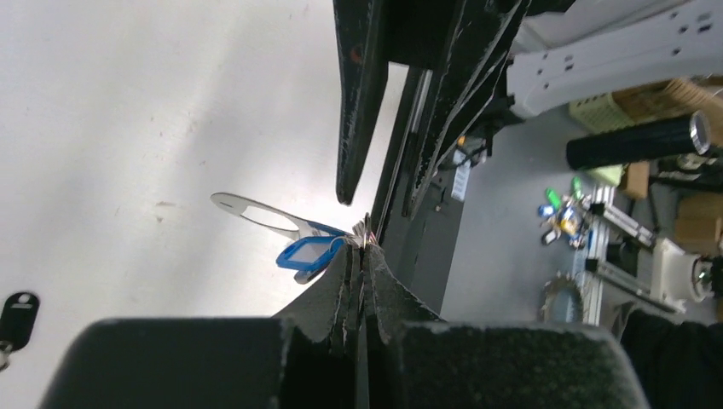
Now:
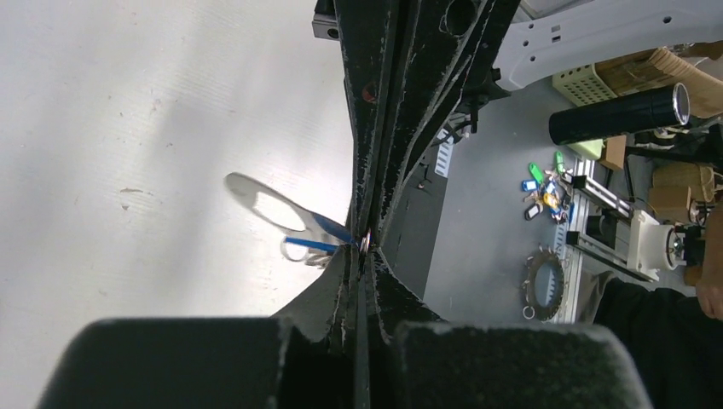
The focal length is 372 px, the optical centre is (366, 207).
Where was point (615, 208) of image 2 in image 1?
[636, 236]
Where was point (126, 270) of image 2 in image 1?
[157, 279]
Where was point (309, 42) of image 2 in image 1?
[333, 70]
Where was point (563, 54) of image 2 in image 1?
[577, 83]
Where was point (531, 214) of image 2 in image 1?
[548, 239]
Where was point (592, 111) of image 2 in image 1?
[610, 137]
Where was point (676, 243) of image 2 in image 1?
[703, 273]
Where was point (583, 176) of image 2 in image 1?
[602, 203]
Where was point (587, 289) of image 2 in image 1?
[608, 319]
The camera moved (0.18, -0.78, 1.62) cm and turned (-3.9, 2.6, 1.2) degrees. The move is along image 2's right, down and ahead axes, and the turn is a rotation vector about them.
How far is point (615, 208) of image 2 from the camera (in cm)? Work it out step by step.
In image 1: (636, 236)
Lens distortion: small
Corrected for the turn = (636, 236) rotated by (3.9, -2.6, -1.2) degrees = (611, 205)
Disparity in x = 611 - 615 = -4 px, too small to triangulate
Depth ~ 88.9 cm
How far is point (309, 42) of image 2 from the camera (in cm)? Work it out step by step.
In image 1: (333, 70)
Lens distortion: small
Corrected for the turn = (333, 70) rotated by (3.9, -2.6, -1.2) degrees = (311, 41)
Disparity in x = 311 - 309 = 2 px, too small to triangulate
Depth ~ 44.9 cm
